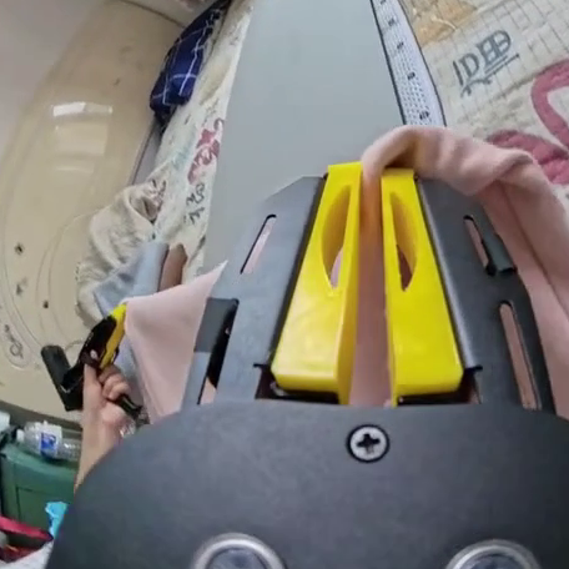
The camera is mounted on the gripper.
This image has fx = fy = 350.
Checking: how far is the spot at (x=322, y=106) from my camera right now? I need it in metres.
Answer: 0.584 m
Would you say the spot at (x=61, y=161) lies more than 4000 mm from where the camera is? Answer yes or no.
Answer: no
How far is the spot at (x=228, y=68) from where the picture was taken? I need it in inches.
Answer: 47.2 in
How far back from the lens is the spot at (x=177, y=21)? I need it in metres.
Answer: 2.100 m
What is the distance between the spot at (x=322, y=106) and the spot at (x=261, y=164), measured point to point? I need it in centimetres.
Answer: 18.9 cm
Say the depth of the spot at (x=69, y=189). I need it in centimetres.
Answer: 170.2 cm
